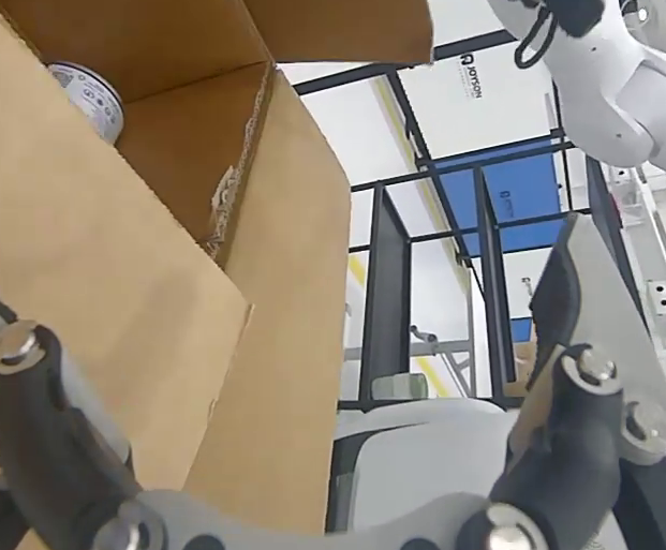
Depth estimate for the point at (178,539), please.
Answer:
2.4 in
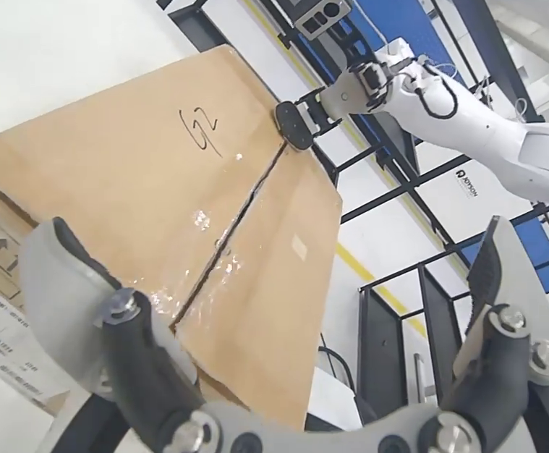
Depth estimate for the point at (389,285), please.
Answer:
85.3 in
